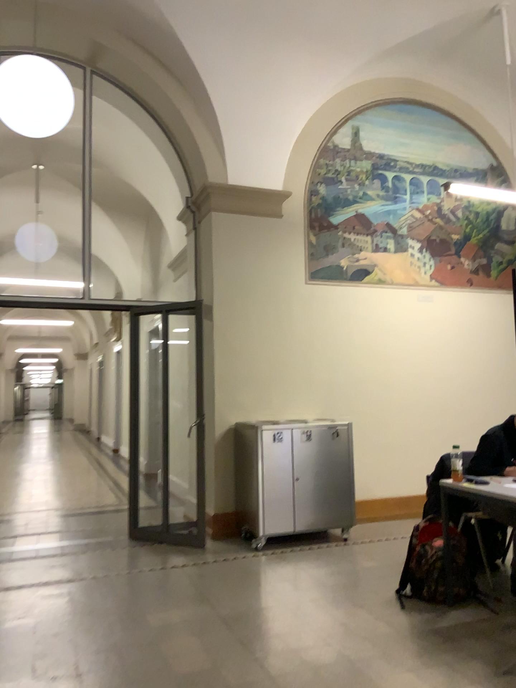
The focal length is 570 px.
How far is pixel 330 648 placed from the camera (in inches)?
109

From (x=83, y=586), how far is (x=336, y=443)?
2.32 m

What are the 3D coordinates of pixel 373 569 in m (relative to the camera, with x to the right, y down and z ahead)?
(0.79, 1.59, 3.88)

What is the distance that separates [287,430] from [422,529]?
145cm

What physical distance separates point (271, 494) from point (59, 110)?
321 cm

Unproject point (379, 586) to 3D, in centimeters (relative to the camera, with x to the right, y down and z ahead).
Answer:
(76, 156, 357)

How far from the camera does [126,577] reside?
12.6 ft

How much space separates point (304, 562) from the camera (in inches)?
161

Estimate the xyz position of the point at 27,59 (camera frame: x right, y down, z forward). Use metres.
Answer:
(-1.39, -1.68, 3.46)

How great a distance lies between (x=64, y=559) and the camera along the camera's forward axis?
429 cm

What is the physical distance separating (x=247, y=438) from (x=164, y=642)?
222 cm

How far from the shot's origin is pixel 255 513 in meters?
4.64

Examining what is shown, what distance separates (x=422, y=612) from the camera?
3152mm

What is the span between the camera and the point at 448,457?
3855 millimetres

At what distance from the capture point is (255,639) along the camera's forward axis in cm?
286

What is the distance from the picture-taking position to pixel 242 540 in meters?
4.74
